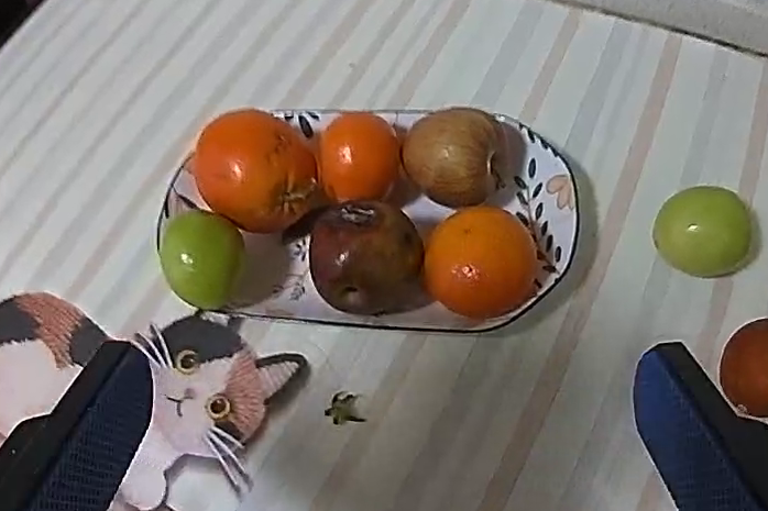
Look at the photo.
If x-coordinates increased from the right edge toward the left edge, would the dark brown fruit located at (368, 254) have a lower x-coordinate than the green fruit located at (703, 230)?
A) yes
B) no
B) no
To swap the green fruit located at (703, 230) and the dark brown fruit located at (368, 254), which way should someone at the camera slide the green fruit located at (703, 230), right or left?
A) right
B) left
B) left
